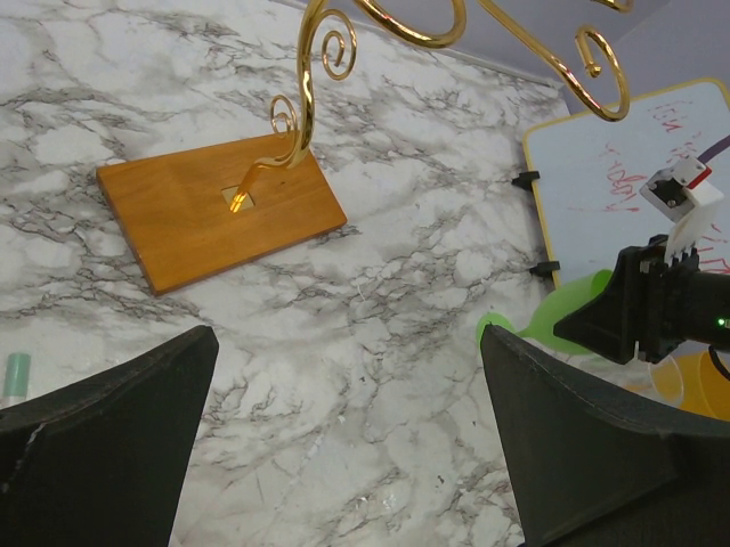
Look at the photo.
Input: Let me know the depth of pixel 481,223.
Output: 64.0 centimeters.
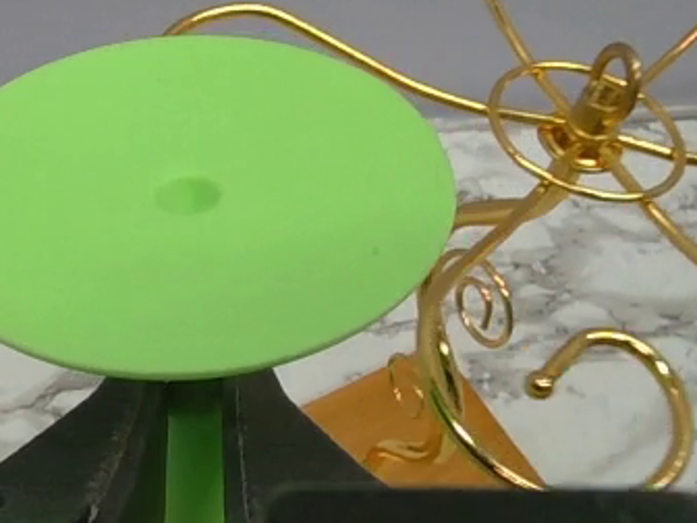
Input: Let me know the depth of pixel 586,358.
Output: 59.5 centimeters.
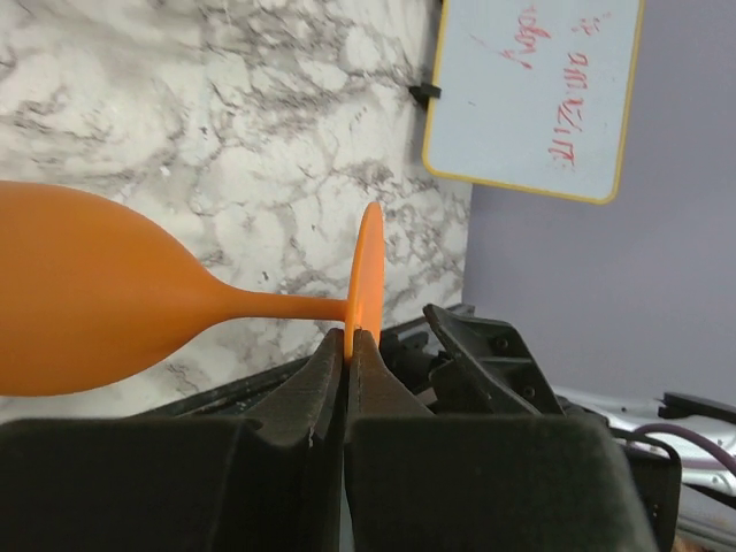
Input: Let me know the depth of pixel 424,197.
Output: 67.3 centimeters.
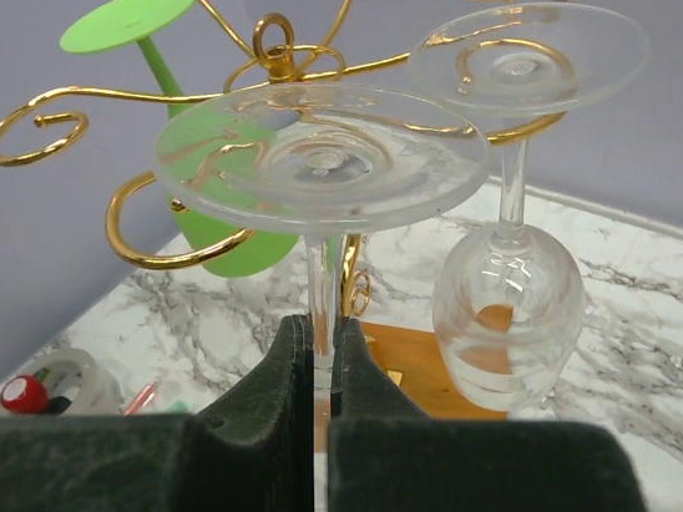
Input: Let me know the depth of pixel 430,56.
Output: 16.8 centimeters.
